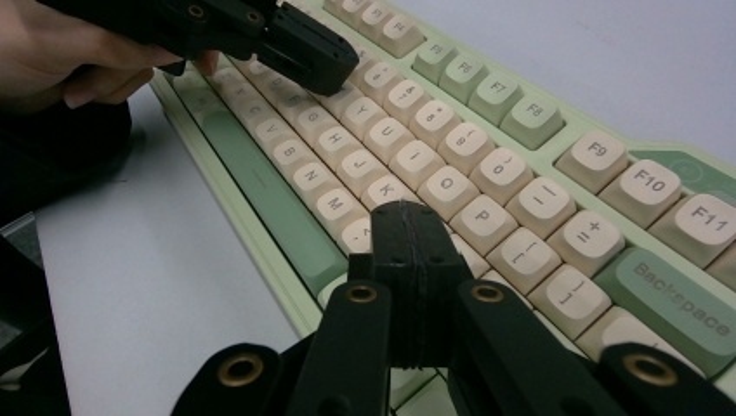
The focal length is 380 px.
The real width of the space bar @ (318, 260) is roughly 1.7 cm.
